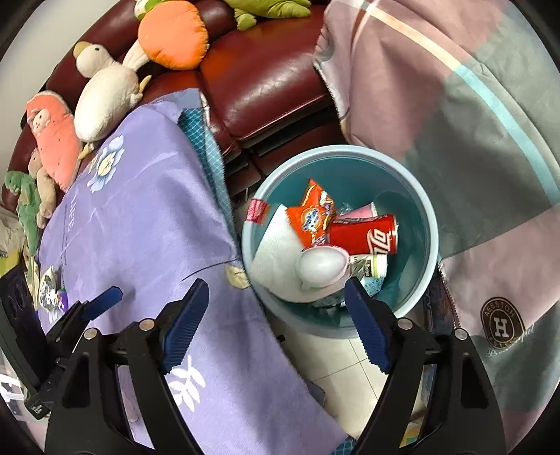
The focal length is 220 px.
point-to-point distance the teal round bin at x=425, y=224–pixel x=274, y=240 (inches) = 7.6
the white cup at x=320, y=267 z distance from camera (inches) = 10.2
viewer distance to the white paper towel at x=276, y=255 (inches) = 10.5
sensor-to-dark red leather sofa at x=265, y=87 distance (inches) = 15.3
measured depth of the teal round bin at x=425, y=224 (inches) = 8.3
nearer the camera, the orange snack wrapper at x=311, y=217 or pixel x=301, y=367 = orange snack wrapper at x=311, y=217
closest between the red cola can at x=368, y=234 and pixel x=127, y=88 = red cola can at x=368, y=234
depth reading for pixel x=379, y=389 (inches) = 18.4
